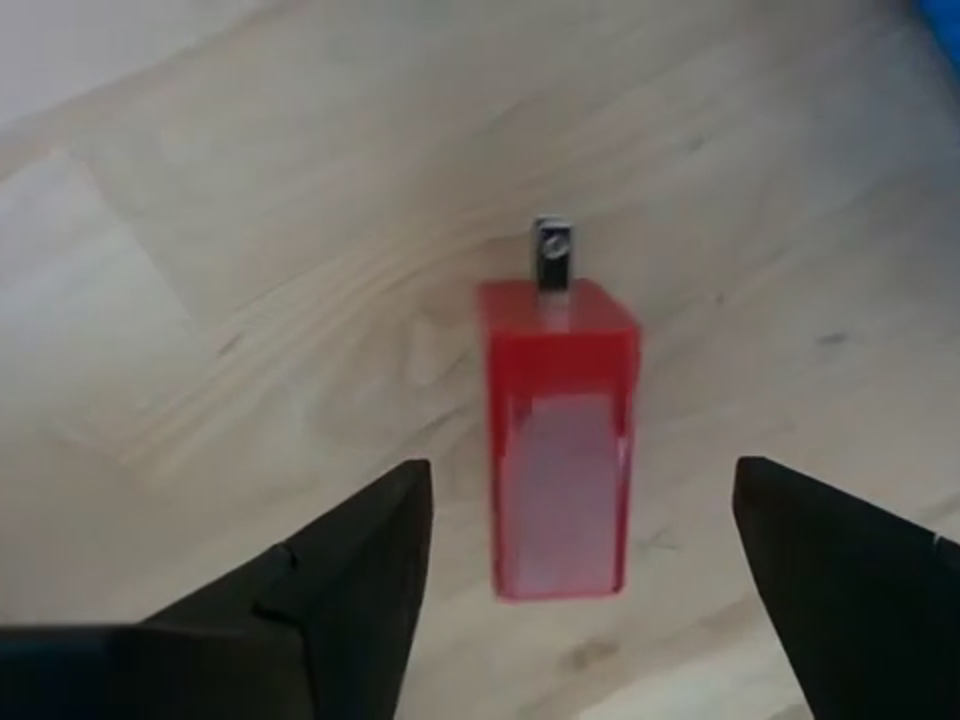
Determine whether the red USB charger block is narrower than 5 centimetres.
Yes.

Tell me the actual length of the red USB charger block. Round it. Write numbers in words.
Eight centimetres.

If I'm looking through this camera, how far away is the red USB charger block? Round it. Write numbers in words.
Ten centimetres.

